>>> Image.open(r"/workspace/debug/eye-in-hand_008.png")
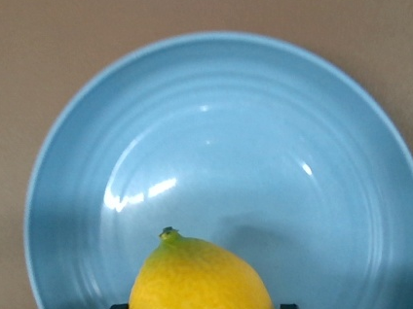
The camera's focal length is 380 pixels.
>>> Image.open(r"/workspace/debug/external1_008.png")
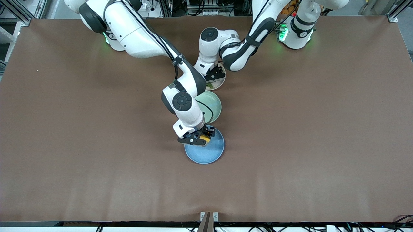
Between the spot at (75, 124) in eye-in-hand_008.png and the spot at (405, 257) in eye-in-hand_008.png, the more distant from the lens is the spot at (75, 124) in eye-in-hand_008.png.
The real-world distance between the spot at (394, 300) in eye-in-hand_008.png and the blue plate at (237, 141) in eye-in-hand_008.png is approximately 0.105 m.
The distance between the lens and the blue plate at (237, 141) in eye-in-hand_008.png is 0.193 m.
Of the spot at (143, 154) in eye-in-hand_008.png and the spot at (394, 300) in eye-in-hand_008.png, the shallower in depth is the spot at (394, 300) in eye-in-hand_008.png.
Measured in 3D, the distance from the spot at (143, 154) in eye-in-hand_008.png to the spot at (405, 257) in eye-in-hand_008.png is 0.138 m.
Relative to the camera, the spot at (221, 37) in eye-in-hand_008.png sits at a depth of 0.172 m.
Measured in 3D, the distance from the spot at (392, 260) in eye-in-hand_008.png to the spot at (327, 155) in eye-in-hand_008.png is 0.057 m.
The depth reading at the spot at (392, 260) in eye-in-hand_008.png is 0.164 m.
